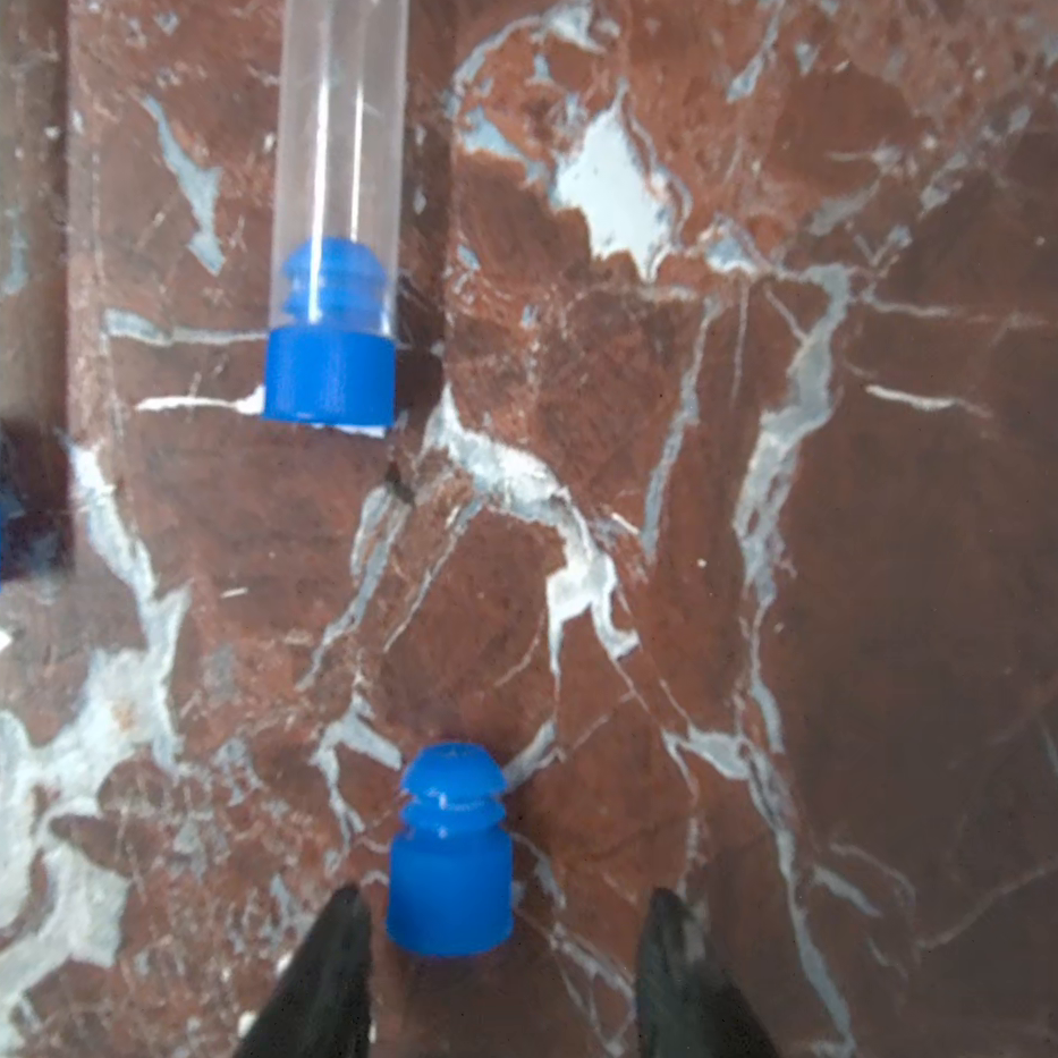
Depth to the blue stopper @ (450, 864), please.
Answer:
3.7 inches
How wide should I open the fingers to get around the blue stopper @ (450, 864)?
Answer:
0.6 inches
